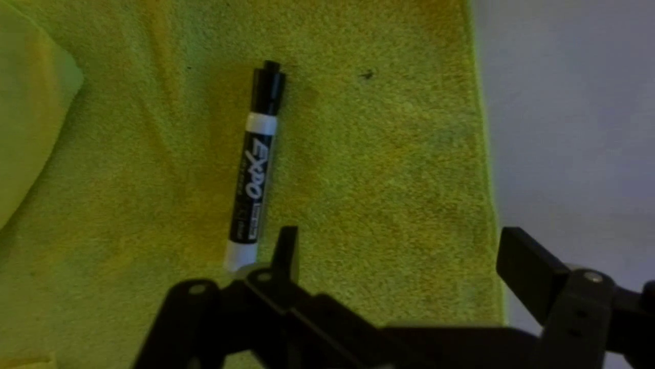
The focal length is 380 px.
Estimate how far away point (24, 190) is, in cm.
25.9
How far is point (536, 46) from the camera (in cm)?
19.3
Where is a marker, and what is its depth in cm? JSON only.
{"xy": [269, 78], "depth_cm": 20.3}
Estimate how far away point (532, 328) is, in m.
0.22
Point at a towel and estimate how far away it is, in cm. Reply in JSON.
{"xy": [114, 231], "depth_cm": 25.3}
